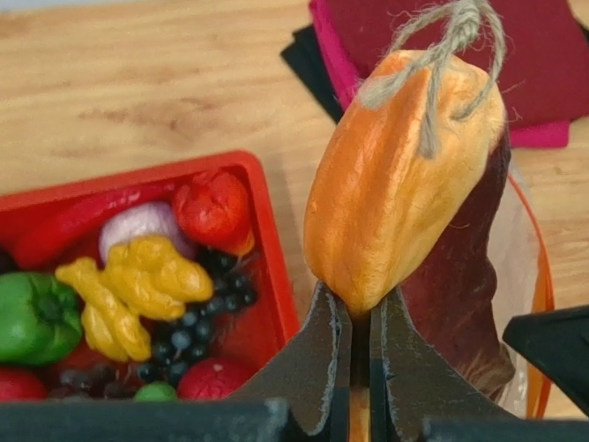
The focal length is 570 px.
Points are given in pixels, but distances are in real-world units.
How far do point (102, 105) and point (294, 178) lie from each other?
0.20 metres

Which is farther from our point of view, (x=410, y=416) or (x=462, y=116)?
(x=462, y=116)

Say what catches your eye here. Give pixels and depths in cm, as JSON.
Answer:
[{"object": "green pepper", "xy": [13, 318], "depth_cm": 45.0}, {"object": "large toy ham", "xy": [398, 178], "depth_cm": 10.9}]

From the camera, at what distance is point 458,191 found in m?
0.12

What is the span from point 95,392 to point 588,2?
2.124ft

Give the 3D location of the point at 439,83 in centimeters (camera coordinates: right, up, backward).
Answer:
(2.9, 2.7, -11.0)

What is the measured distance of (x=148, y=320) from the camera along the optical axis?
491 mm

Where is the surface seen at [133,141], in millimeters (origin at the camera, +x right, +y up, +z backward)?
(-153, 77, -576)

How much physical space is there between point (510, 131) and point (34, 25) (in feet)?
1.62

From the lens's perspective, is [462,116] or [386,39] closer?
[462,116]

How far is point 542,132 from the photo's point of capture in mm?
552

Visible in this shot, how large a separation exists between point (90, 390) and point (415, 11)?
0.46m

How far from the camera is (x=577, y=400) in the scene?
8.48 inches

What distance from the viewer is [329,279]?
12.4 cm

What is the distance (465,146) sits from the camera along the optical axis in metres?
0.11

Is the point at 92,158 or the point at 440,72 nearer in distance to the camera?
the point at 440,72

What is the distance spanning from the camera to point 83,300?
50.3cm

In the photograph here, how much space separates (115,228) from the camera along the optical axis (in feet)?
1.56
